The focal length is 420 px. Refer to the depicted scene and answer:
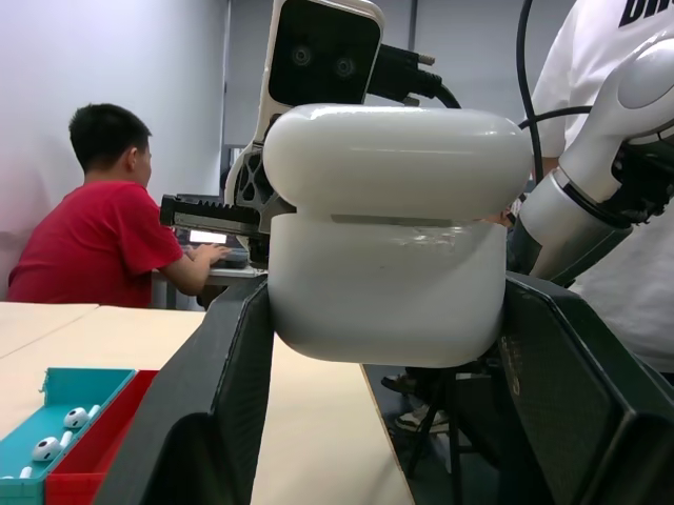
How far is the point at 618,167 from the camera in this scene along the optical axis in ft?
0.860

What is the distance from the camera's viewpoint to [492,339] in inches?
3.46

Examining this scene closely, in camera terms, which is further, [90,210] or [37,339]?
[90,210]

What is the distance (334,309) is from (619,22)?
682 millimetres

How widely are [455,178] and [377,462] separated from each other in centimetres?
29.7

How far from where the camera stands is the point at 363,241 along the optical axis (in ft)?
0.277

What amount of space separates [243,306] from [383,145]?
0.134ft

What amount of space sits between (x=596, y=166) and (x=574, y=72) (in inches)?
18.42

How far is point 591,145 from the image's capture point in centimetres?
27.2

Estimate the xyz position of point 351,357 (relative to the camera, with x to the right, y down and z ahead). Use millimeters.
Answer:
(3, 22, 89)

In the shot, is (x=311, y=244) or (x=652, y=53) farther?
(x=652, y=53)

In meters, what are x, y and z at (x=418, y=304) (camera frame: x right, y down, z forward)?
(0.017, 0.010, 0.085)

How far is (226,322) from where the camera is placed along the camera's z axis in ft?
0.248

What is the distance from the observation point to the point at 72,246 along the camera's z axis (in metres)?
0.907

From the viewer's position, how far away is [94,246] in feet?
3.015

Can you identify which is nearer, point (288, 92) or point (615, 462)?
point (615, 462)

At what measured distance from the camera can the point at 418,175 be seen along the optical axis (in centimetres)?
7.7

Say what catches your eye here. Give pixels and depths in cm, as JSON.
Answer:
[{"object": "red tray", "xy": [90, 463], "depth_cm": 27.6}]
